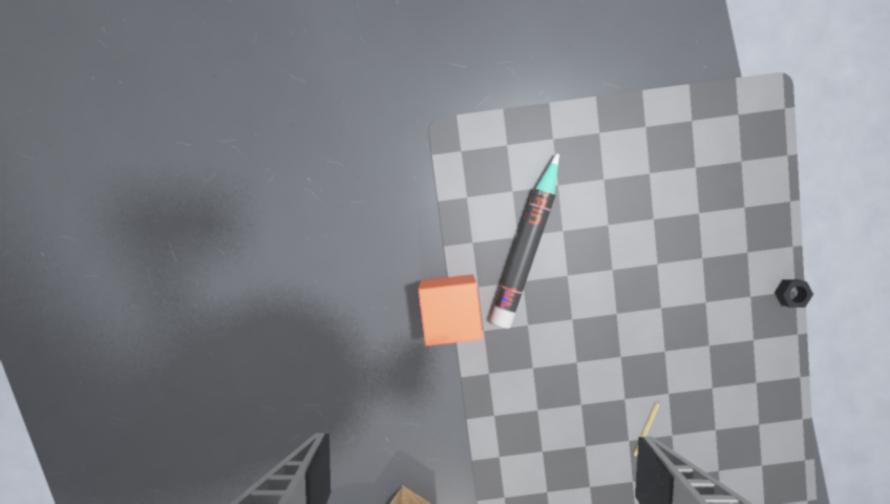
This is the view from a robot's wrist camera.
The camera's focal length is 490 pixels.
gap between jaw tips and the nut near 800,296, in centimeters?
roughly 34 centimeters
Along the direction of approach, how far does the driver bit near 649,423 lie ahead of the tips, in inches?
roughly 9 inches
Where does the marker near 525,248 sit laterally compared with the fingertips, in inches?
2 inches right
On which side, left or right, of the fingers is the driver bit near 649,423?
right
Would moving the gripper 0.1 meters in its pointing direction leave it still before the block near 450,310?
yes
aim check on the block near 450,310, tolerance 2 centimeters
yes
